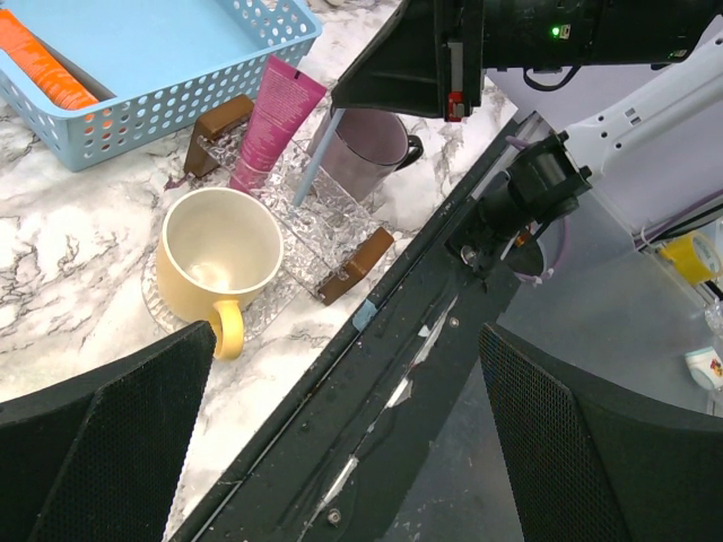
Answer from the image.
Query: In this picture, how far from the camera is the point at [628, 99]? Give it in inches. Digits only.
Result: 17.6
Query: I wonder if the point at [180, 133] is further away from the camera than the point at [259, 241]. True or false?
Result: true
Query: Work out how far the point at [494, 165] is from the camera's viewpoint. Give it in inches. Digits only.
Result: 26.6
Query: So which is further, the point at [476, 506] or the point at [221, 482]?
Result: point at [476, 506]
Query: Estimate how far from the lens the point at [349, 501] is. Give it in inches. Digits only.
Result: 14.6
